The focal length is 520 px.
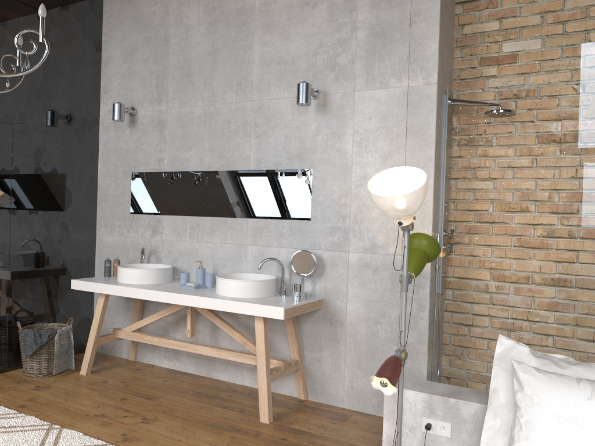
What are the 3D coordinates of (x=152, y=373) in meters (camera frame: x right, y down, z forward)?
(-1.20, 1.25, 4.28)

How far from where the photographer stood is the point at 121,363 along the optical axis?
4.51 m

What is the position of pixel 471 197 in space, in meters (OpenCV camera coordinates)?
(0.88, -0.13, 2.62)

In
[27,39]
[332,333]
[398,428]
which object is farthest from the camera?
[27,39]

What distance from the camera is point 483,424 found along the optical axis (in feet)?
7.15

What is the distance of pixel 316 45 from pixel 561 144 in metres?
1.97

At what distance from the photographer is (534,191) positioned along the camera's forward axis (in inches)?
97.5

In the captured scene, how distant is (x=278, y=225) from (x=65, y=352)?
202cm

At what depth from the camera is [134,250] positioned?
4638 millimetres

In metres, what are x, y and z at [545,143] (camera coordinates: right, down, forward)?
(1.18, -0.38, 2.46)

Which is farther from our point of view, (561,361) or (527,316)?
(527,316)

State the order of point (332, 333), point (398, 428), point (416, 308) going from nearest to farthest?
point (398, 428), point (416, 308), point (332, 333)

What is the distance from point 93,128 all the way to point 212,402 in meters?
2.78

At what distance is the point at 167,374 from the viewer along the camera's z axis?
426 centimetres

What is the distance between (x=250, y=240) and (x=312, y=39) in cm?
158

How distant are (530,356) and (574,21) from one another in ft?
5.10

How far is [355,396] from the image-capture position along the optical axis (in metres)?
3.59

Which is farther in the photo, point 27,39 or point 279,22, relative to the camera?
point 27,39

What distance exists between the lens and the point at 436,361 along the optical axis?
8.84ft

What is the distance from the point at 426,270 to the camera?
8.94ft

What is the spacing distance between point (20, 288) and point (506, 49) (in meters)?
3.98

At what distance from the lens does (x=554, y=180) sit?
8.00 ft
